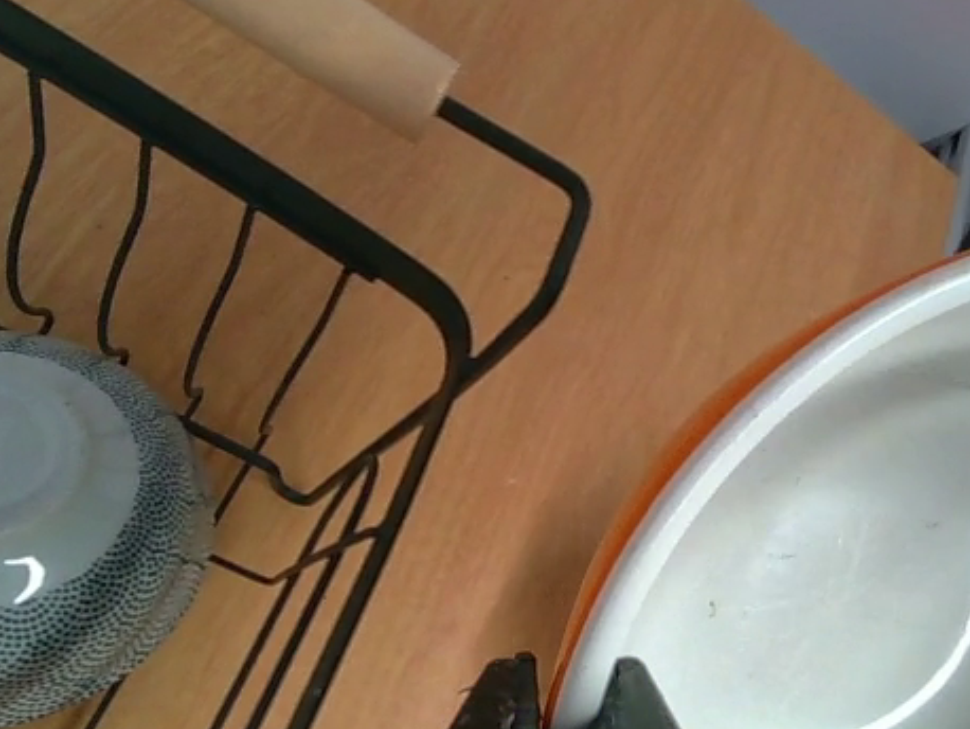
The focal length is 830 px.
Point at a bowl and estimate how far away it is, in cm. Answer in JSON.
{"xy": [47, 501], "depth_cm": 20.5}
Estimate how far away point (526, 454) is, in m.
0.366
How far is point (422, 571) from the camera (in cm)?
33.0
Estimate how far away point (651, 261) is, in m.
0.432
